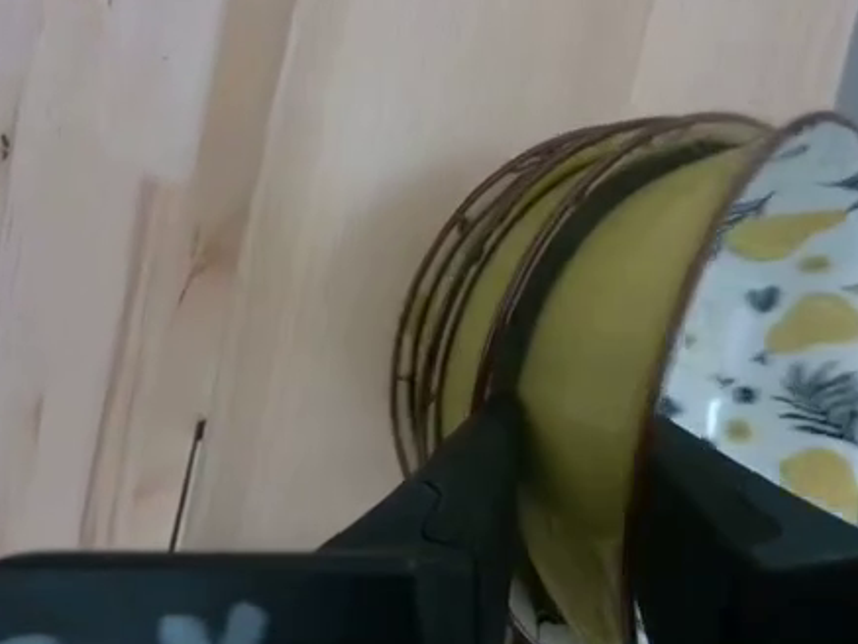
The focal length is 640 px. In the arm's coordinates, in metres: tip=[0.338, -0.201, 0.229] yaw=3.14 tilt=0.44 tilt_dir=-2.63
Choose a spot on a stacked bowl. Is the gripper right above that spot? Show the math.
Stacked bowl: pixel (656, 321)
Where the gripper would land: (346, 277)
Gap right in the picture: about 0.000 m
Gap up in the picture: about 0.020 m (measured parallel to the ground, though from here the point appears below the landing spot)
Picture right, in the arm's axes = (cos(yaw), sin(yaw)) = (cos(3.14), sin(3.14)) = (-1.000, 0.002)
Picture up, in the arm's axes = (-sin(yaw), cos(yaw)) = (-0.002, -1.000)
Move = gap right * picture right + gap up * picture up = 0.000 * (-1.000, 0.002) + 0.020 * (-0.002, -1.000) = (0.000, -0.020) m
New position = tip + move = (0.338, -0.201) + (0.000, -0.020) = (0.338, -0.221) m
Distance to move = sqrt(0.000^2 + (-0.020)^2) = 0.02000 m
Lined up (within 0.02 m)? 0.02000 >= 0.02, so no
